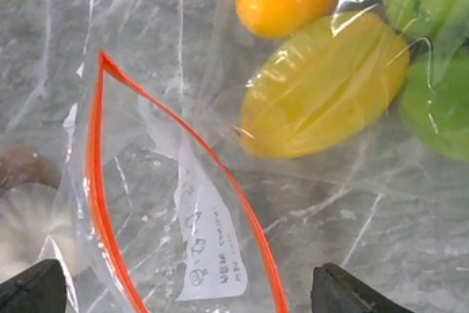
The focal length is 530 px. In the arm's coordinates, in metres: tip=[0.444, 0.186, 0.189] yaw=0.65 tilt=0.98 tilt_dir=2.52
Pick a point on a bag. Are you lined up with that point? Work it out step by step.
Bag: pixel (419, 41)
Where the gripper would land if lowered vertically: (322, 247)
Offset right in the image ≈ 0.055 m
Offset up in the image ≈ 0.102 m
Image right, in the arm's axes = (cos(yaw), sin(yaw)) = (cos(0.65), sin(0.65)) = (0.796, 0.605)
Image up, in the arm's axes = (-sin(yaw), cos(yaw)) = (-0.605, 0.796)
Move = offset right * image right + offset up * image up = 0.055 * (0.796, 0.605) + 0.102 * (-0.605, 0.796) = (-0.018, 0.114) m
Target = tip + move = (0.444, 0.186) + (-0.018, 0.114) = (0.426, 0.300) m
Length of the move = sqrt((-0.018)^2 + 0.114^2) = 0.115 m
Lined up (within 0.02 m)? 0.115 >= 0.02, so no
